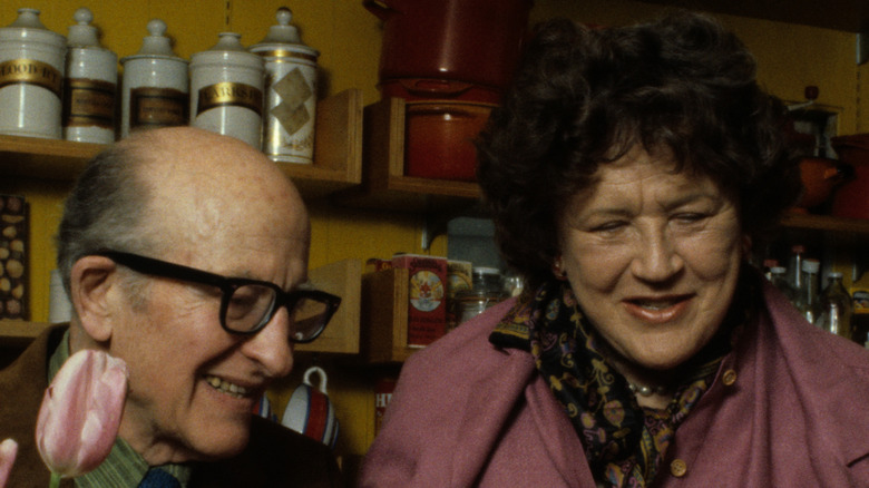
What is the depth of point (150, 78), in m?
2.033
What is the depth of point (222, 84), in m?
2.047
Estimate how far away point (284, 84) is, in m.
2.150
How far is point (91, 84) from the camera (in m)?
1.998
